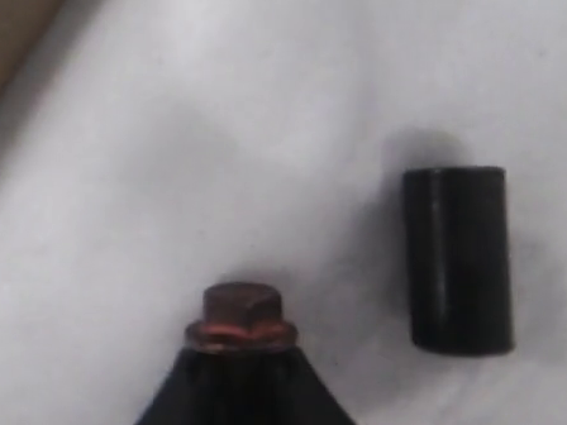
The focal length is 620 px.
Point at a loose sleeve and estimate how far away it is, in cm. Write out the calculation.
Pixel: (457, 258)
Edge pixels: (452, 167), (462, 354)
Apparent span = sqrt((462 - 452)^2 + (354 - 167)^2) = 187 px
True span: about 3.6 cm
Distance = focal length * true span / apparent span = 620 * 3.6 / 187 = 11.9 cm
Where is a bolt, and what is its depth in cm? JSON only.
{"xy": [242, 316], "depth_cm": 10.8}
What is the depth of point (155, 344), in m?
0.14
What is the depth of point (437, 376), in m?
0.14
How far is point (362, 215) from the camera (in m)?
0.13
